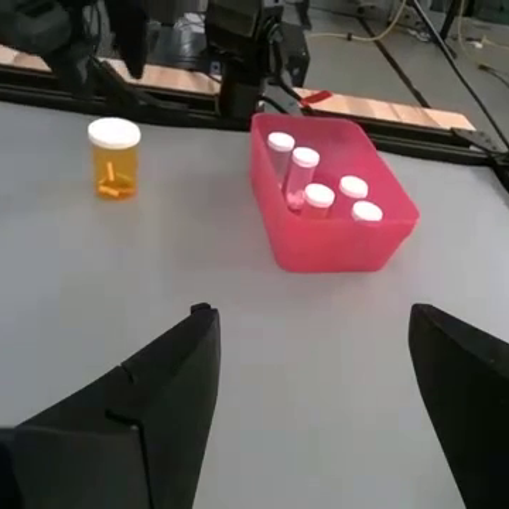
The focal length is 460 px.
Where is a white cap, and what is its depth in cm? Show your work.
Pixel: (113, 132)
Edges: (88, 133), (140, 133)
Size in pixels = 140 - 88 = 52 px
True size ~ 4.5 cm
Distance from the camera = focal length * true size / size in pixels = 460 * 4.5 / 52 = 39.8 cm
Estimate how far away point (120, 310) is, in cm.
34.9
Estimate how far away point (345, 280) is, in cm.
42.2
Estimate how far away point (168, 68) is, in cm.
68.4
